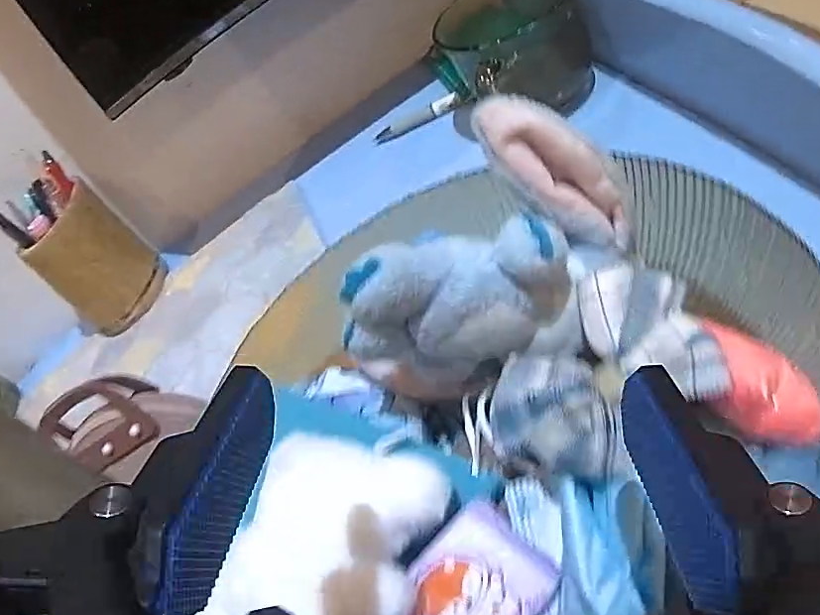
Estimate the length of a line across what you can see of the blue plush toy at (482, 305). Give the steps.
Physical span ≈ 8.1 cm
Endpoints: (344, 337), (571, 285)
Span in pixels = √((571 − 344)² + (337 − 285)²) = 233 px
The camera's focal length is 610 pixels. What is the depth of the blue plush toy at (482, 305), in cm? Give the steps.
Depth = focal length × physical span ÷ span in pixels = 610 × 8.1 ÷ 233 = 21.2 cm
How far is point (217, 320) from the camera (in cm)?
42.6
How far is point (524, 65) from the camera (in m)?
0.38
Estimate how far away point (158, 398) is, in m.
0.29
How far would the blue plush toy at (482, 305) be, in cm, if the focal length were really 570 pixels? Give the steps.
Depth = focal length × physical span ÷ span in pixels = 570 × 8.1 ÷ 233 = 19.8 cm
